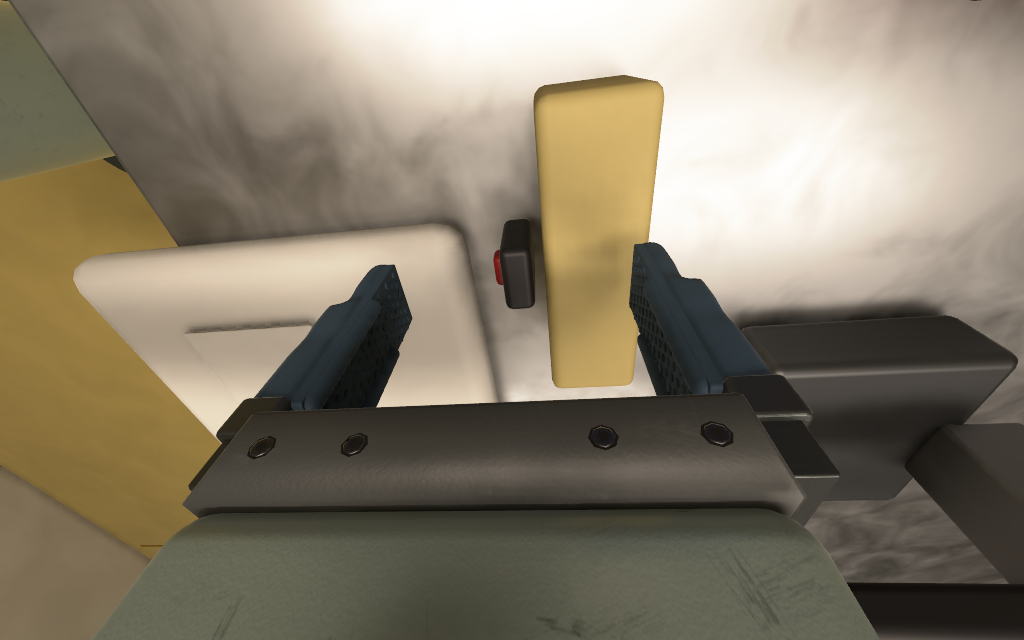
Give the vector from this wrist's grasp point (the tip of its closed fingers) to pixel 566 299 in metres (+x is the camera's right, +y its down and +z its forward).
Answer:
(0.027, 0.004, 0.035)

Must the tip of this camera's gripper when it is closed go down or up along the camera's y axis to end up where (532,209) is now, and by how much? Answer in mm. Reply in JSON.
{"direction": "up", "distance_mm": 52}

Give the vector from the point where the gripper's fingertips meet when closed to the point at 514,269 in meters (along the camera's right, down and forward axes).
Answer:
(0.000, -0.010, 0.028)

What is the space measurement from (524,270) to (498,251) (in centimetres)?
2.4

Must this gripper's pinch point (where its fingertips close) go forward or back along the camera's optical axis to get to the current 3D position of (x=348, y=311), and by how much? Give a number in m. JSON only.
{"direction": "back", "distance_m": 0.032}

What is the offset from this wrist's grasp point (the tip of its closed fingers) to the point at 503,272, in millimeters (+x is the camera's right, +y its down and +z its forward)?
(-5, -9, 31)

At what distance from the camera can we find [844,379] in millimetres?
224

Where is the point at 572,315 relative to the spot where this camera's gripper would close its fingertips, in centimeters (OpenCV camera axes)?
(3.1, 1.3, 4.1)

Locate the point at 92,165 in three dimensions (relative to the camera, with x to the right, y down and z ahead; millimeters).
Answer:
(-1189, -438, 1034)

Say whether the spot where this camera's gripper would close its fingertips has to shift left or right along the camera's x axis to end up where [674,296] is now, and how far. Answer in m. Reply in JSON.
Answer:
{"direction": "right", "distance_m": 0.047}

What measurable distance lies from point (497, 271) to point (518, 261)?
2.1 cm

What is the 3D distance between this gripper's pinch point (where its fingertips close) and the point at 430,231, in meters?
0.080

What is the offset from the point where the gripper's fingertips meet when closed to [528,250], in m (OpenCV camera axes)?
(0.007, -0.019, 0.025)

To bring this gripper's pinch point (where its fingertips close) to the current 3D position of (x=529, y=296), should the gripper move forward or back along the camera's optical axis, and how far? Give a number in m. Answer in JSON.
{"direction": "forward", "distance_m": 0.038}

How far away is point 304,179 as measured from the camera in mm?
218

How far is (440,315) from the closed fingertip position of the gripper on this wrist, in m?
0.089

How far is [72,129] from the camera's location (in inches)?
26.85

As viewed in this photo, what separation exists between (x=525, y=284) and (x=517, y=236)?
2.5cm

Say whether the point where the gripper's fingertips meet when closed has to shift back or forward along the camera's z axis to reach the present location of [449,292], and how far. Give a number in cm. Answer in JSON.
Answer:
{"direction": "forward", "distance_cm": 6.7}

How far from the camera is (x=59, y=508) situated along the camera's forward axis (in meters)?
2.251
